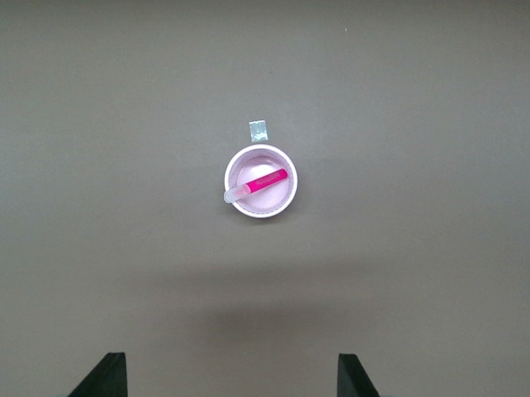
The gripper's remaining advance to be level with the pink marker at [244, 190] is 0.29 metres.
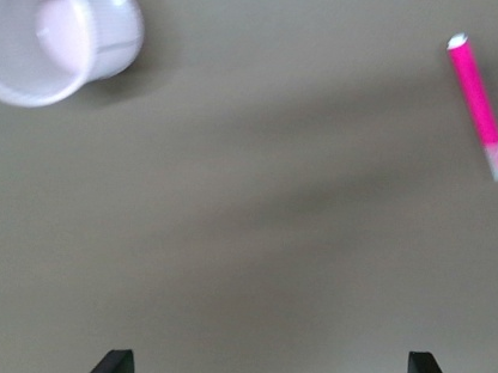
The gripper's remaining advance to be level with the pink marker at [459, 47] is 0.22 metres.
